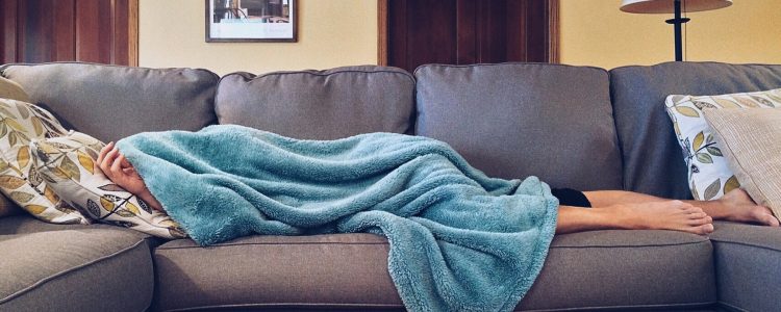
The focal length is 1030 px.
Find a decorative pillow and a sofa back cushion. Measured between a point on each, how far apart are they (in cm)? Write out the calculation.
Decorative pillow: at (95, 185), depth ≈ 246.2 cm
Sofa back cushion: at (524, 120), depth ≈ 297.2 cm
Offset in the image plane ≈ 110.1 cm
Depth offset = 297.2 - 246.2 = 51.0 cm
Total distance = √(offset in the image plane² + depth offset²) = √(110.1² + 51.0²) = 121.3 cm
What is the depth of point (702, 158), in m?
2.878
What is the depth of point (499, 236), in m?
2.345
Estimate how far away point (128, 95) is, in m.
2.976
